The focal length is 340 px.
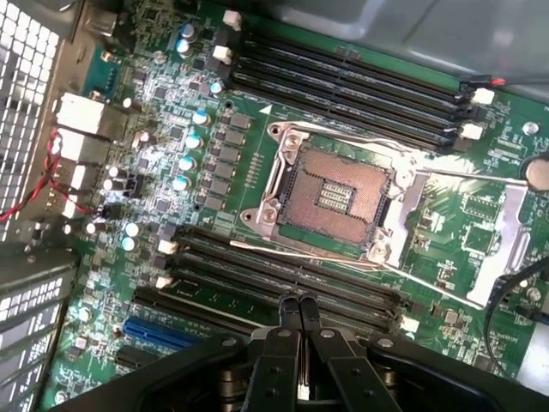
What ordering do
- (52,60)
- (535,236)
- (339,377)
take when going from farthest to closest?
(535,236) → (52,60) → (339,377)

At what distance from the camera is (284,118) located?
20.7 cm

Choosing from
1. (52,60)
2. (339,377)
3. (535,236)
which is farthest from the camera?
(535,236)

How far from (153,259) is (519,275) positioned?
214 millimetres

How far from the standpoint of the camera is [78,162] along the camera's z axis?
199 millimetres

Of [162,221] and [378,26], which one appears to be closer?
[378,26]

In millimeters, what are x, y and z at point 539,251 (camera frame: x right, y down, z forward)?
(162, 25, 204)

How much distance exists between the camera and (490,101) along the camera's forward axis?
18.4 cm

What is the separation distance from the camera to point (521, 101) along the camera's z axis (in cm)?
20.2

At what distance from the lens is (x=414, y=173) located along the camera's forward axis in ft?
0.660

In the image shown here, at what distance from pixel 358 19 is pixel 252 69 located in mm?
66

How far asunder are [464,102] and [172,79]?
0.575ft

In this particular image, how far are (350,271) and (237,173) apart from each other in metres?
0.093

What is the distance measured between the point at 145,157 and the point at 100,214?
44mm

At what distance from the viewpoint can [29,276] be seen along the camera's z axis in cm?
17.7

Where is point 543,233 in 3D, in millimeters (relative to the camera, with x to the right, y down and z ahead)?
(164, 14, 204)

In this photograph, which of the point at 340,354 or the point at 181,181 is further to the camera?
the point at 181,181

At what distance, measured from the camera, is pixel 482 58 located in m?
0.178

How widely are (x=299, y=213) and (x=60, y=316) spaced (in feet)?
0.556

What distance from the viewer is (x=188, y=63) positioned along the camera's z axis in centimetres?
20.9

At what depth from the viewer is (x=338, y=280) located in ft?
0.675

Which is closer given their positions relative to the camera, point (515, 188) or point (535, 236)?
point (515, 188)

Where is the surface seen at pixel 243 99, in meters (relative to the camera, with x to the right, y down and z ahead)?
(-0.019, -0.068, 0.208)
